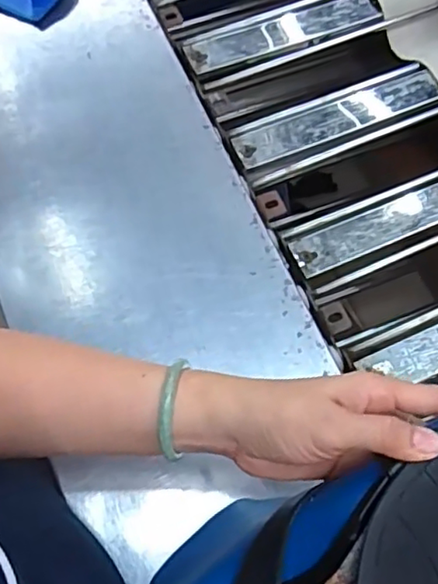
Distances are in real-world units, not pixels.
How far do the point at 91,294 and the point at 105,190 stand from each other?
10.5 cm

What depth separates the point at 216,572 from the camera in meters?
0.38

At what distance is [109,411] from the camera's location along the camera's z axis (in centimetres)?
35.3

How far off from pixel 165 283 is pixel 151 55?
0.846 ft

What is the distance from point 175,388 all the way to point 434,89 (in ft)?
1.63

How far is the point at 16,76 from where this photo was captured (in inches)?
24.70

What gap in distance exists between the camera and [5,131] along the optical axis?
2.000ft

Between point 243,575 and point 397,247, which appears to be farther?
point 397,247

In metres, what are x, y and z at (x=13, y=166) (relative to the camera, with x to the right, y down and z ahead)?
(-0.196, -0.120, 0.600)

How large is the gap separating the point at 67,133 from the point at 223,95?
0.18 metres

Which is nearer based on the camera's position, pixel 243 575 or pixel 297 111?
pixel 243 575

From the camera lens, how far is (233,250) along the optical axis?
1.813ft

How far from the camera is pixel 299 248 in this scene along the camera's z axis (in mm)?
587

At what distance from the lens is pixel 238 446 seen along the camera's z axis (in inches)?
13.47

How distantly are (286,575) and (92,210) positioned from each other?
361mm

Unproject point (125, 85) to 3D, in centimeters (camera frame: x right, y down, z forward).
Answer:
(-9.4, -20.9, 62.4)

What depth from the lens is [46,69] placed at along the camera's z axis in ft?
2.08

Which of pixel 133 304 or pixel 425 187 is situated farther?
pixel 425 187

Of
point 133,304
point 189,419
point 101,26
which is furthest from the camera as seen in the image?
point 101,26

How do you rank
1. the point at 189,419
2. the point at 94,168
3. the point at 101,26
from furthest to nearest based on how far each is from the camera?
1. the point at 101,26
2. the point at 94,168
3. the point at 189,419

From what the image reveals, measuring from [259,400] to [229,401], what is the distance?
1.7cm

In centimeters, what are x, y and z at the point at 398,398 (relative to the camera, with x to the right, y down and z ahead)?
(10.2, 6.0, 34.1)

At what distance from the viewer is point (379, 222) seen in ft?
1.96
